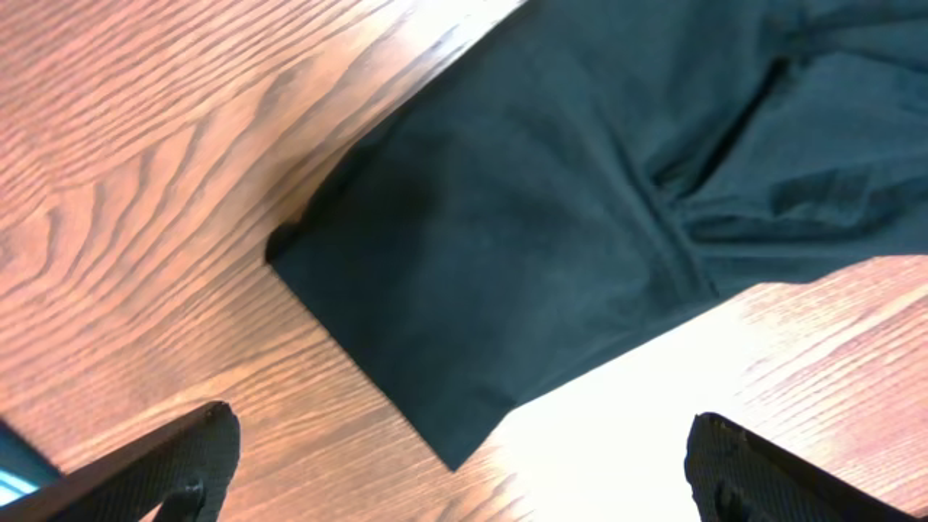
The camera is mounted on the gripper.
Operator check: the black garment at (x=659, y=154) left or right of TCP? Right.
What depth does the camera see the black garment at (x=659, y=154) at, in mm? A rough figure will do. 249mm.
What is the up/down distance the TCP must travel in the tool frame to align with the black garment at (x=659, y=154), in mm? A rough figure will do. 14mm up.
